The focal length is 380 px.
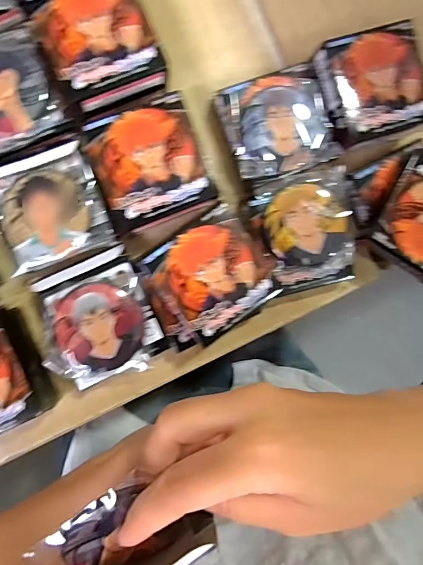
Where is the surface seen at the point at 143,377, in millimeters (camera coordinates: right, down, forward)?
(-48, 68, 275)

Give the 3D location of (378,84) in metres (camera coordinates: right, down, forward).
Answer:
(0.112, -0.132, 0.258)

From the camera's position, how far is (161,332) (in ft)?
0.849

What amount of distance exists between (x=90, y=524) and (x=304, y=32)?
1.144 feet

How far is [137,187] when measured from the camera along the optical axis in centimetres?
23.5

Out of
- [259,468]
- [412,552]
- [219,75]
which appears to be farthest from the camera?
[219,75]

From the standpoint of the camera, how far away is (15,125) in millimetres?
239

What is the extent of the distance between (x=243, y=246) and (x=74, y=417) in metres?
0.168

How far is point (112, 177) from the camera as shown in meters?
0.233

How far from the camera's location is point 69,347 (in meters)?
0.237

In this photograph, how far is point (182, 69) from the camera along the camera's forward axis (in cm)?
28.0

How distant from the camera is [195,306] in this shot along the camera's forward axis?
237 mm

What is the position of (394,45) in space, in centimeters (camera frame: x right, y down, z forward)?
(12.1, -15.6, 25.4)

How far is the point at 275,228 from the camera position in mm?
259

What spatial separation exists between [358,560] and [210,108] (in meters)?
0.304

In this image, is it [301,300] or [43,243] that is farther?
[301,300]

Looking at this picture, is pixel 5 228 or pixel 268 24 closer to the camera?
pixel 5 228

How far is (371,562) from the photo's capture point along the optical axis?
0.701ft

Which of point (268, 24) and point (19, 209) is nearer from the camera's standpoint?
point (19, 209)

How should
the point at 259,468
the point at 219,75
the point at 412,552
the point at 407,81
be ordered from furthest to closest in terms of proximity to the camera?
the point at 219,75, the point at 407,81, the point at 412,552, the point at 259,468

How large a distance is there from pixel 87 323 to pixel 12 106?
14.1cm

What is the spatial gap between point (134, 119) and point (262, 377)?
0.318 metres
